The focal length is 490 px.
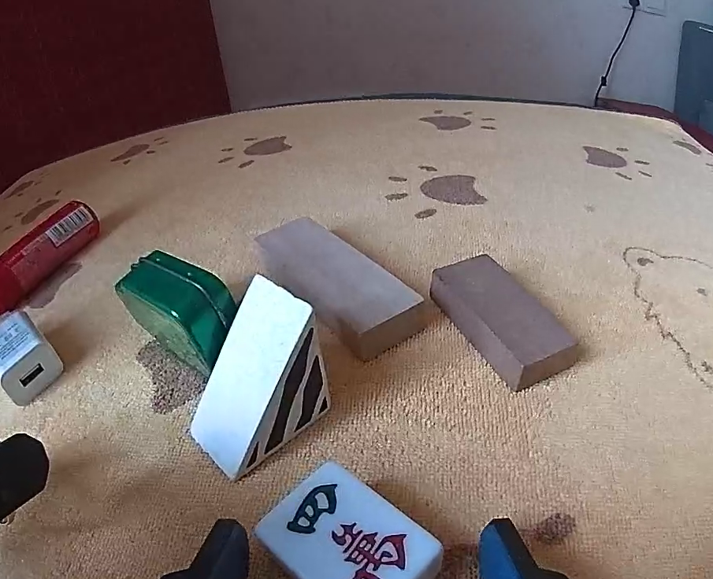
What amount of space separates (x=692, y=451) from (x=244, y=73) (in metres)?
1.711

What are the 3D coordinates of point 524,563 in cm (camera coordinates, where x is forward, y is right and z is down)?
(8.2, 3.4, 5.4)

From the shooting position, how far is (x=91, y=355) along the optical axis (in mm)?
198

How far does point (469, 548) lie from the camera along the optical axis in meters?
0.114

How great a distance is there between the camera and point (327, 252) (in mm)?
210

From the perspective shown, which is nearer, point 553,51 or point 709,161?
point 709,161

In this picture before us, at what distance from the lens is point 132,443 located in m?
0.155

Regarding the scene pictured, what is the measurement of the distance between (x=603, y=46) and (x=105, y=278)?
1699mm

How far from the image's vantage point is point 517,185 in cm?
28.7

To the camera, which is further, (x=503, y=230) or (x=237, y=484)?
(x=503, y=230)

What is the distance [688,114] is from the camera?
1354 mm

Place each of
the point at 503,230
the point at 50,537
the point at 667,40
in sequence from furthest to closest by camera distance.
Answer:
the point at 667,40, the point at 503,230, the point at 50,537

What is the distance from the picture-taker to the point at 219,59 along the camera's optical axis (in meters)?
1.469

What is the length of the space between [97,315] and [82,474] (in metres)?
0.099

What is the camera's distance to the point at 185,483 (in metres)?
0.140

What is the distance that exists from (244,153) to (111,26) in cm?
76.0

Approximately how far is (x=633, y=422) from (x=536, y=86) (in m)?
1.624

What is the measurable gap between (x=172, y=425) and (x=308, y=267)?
84 mm

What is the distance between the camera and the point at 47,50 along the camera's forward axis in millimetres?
606

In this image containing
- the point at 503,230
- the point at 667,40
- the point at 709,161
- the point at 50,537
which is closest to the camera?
the point at 50,537

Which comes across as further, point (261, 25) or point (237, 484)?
point (261, 25)

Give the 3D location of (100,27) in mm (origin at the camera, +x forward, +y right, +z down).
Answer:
(773, -494, -555)

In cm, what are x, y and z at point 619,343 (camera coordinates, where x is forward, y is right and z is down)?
(17.2, 10.4, 1.7)
